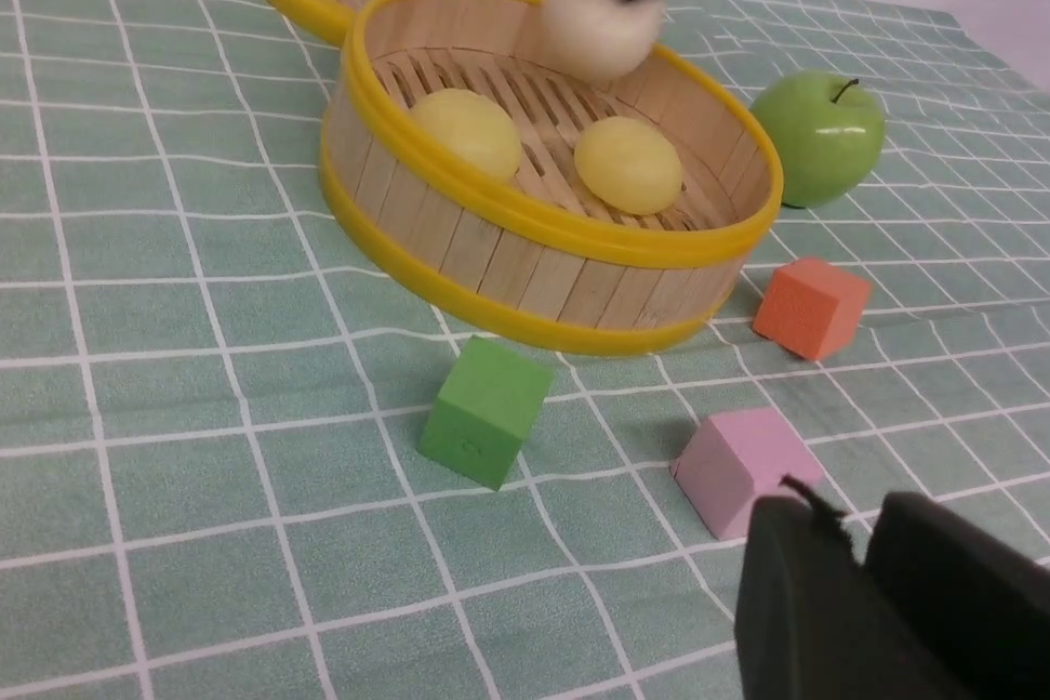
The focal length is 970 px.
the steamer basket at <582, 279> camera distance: 39.7 centimeters
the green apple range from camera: 54.0 centimeters
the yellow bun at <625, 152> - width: 5.6 centimeters
